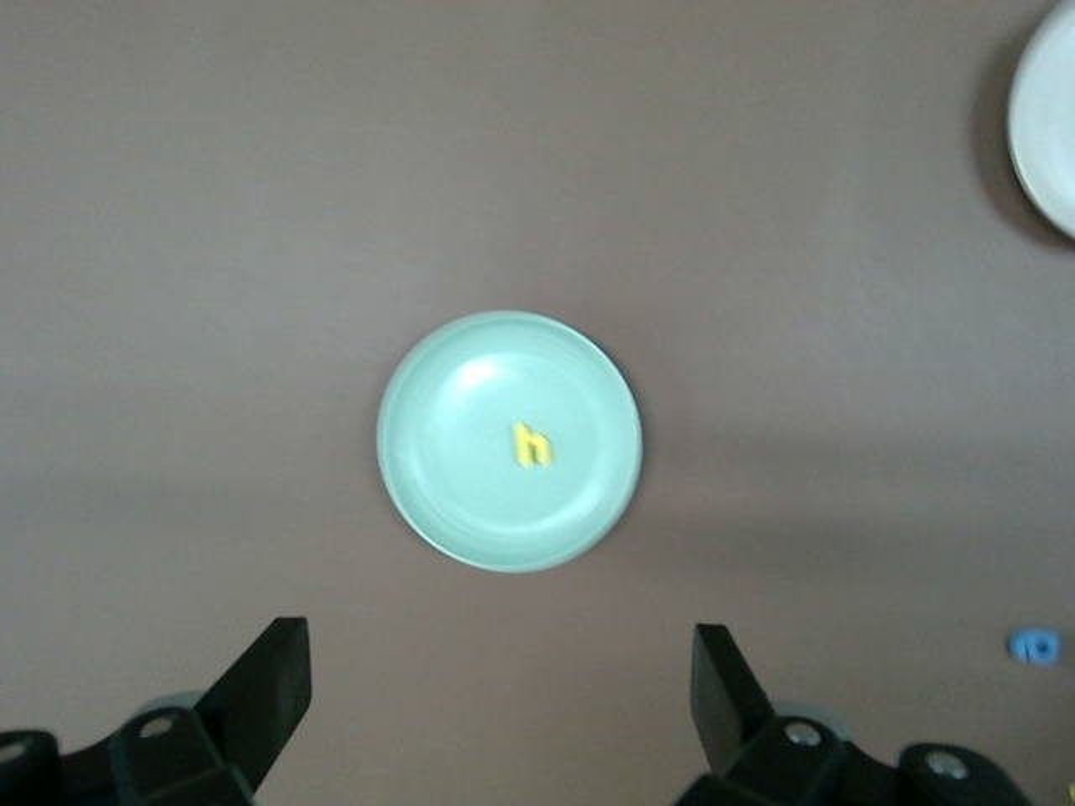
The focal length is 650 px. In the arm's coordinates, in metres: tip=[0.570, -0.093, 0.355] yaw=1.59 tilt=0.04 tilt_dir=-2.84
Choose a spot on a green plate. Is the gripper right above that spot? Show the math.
Green plate: at (420, 486)
Where the gripper would land: (536, 467)
Error right in the image ≈ -0.093 m
Error up in the image ≈ -0.013 m
Image right, in the arm's axes = (cos(yaw), sin(yaw)) = (cos(1.59), sin(1.59)) = (-0.019, 1.000)
Image up, in the arm's axes = (-sin(yaw), cos(yaw)) = (-1.000, -0.019)
Move = error right · image right + error up · image up = -0.093 · (-0.019, 1.000) + (-0.013) · (-1.000, -0.019) = (0.015, -0.093) m
Goal = tip + move = (0.570, -0.093) + (0.015, -0.093) = (0.585, -0.186) m
Distance to move = √(0.015² + (-0.093)²) = 0.094 m
Lined up (within 0.02 m)? 0.094 ≥ 0.02, so no
